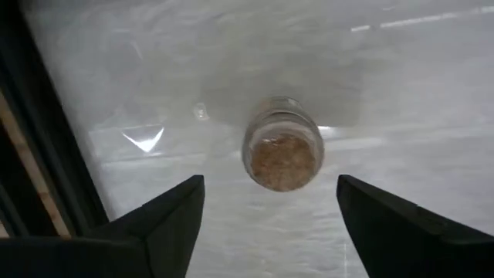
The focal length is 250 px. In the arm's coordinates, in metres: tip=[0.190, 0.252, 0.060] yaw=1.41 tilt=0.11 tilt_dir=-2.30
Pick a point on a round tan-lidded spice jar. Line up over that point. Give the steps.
Round tan-lidded spice jar: at (283, 147)
Spot straight below the gripper: (272, 177)
Error right in the picture ≈ 0.005 m
Error up in the picture ≈ 0.015 m
Picture right, in the arm's axes = (cos(yaw), sin(yaw)) = (cos(1.41), sin(1.41)) = (0.160, 0.987)
Picture up, in the arm's axes = (-sin(yaw), cos(yaw)) = (-0.987, 0.160)
Move = error right * picture right + error up * picture up = 0.005 * (0.160, 0.987) + 0.015 * (-0.987, 0.160) = (-0.014, 0.007) m
Goal = tip + move = (0.190, 0.252) + (-0.014, 0.007) = (0.176, 0.259) m
Distance to move = sqrt((-0.014)^2 + 0.007^2) = 0.016 m
Lined up before moving (within 0.02 m)? 0.016 < 0.02, so yes
